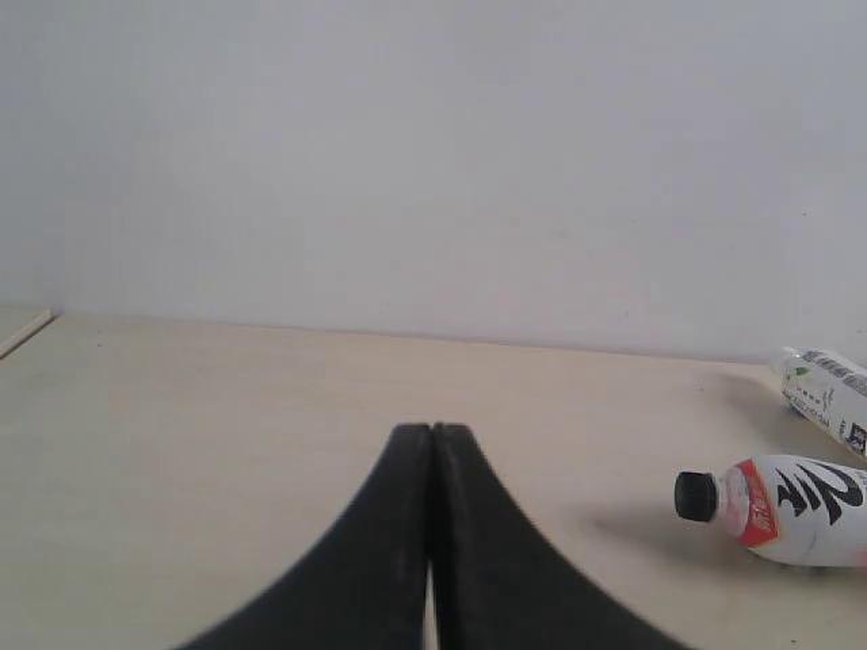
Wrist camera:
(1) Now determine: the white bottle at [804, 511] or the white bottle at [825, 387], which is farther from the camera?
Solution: The white bottle at [825, 387].
